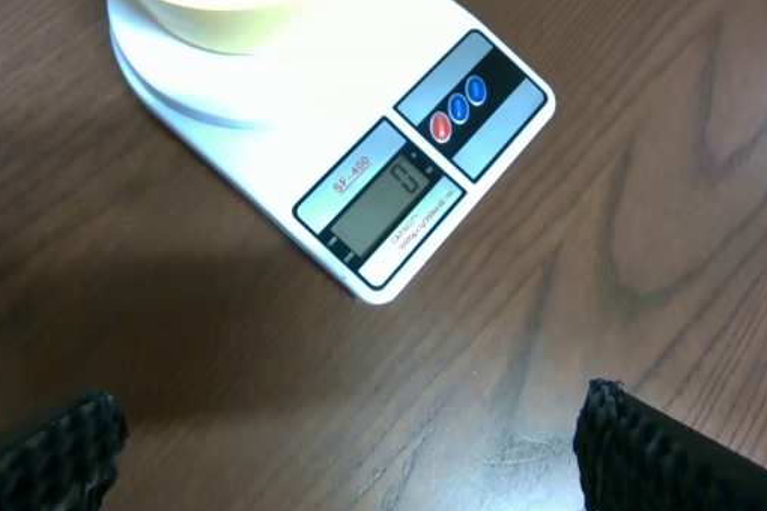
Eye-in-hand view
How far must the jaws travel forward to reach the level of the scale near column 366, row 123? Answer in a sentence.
Measured along the approach axis, the fingertips are short of the scale near column 366, row 123 by 16.9 cm.
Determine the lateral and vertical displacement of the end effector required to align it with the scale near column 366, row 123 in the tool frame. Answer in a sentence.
The in-plane displacement from the gripper axis to the scale near column 366, row 123 amounts to 0.7 cm to the right and 2.1 cm up.
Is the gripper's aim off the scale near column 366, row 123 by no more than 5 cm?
yep
